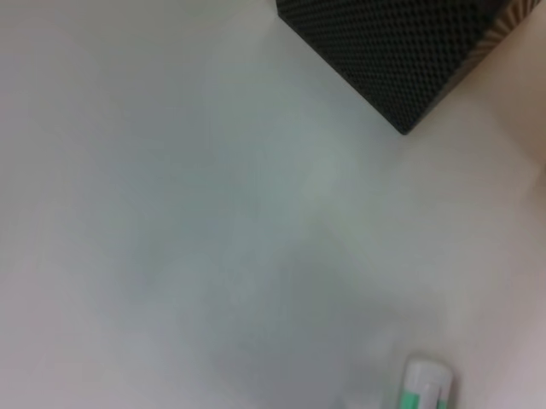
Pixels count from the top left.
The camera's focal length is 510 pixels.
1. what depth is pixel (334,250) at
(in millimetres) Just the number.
199
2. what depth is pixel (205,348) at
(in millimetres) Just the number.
199
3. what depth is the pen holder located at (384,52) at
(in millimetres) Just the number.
155
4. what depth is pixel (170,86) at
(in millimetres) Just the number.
209
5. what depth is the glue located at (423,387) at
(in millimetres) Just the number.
191
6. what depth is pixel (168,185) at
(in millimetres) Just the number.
205
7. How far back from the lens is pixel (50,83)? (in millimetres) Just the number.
212
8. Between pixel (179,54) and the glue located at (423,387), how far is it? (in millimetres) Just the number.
160
